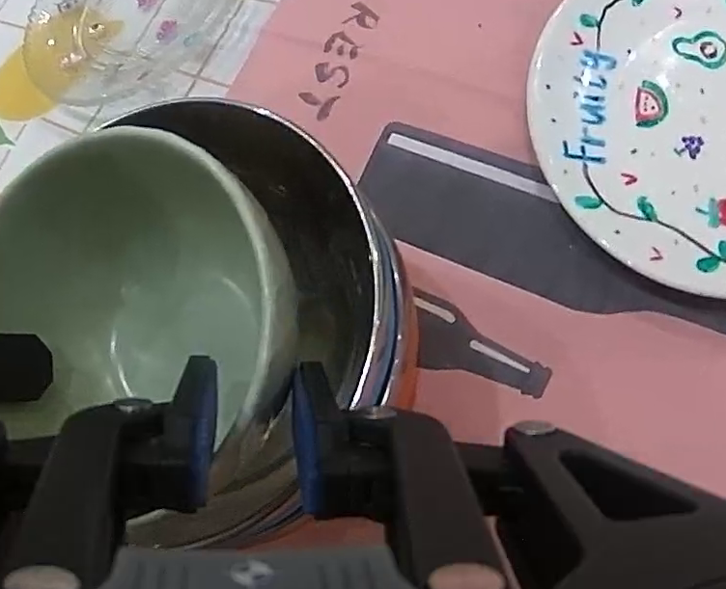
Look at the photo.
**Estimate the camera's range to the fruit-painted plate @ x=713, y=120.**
About 23.3cm

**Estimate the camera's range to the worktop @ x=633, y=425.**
About 22.4cm

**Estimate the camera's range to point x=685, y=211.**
About 23.0cm

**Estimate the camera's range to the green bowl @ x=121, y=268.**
About 18.3cm

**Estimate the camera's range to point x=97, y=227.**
About 17.6cm

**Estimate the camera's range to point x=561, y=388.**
About 23.6cm

